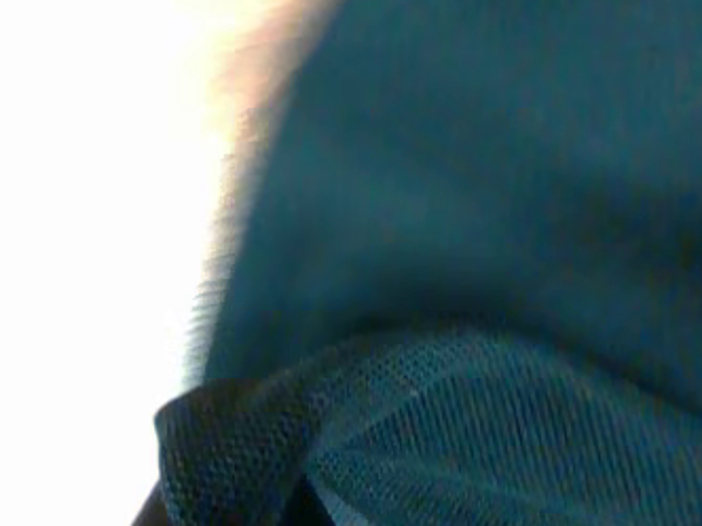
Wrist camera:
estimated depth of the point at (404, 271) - 13.6 cm
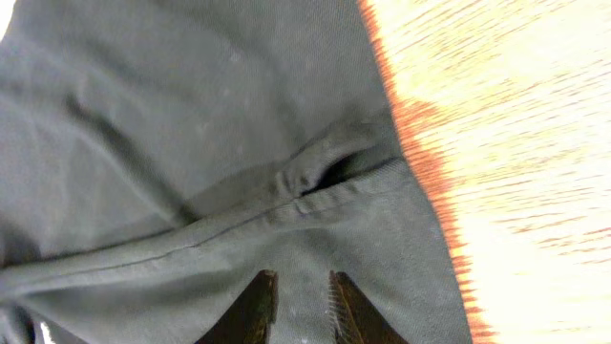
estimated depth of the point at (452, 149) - 12.0 cm
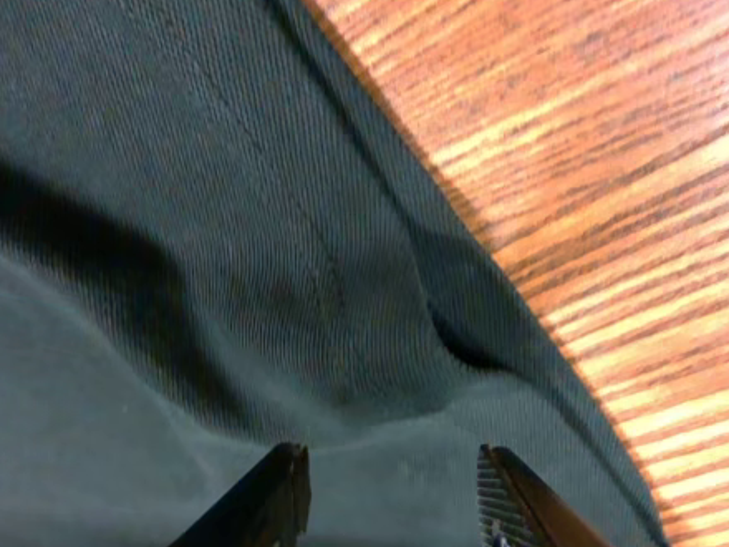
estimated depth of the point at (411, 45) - 8.2 cm
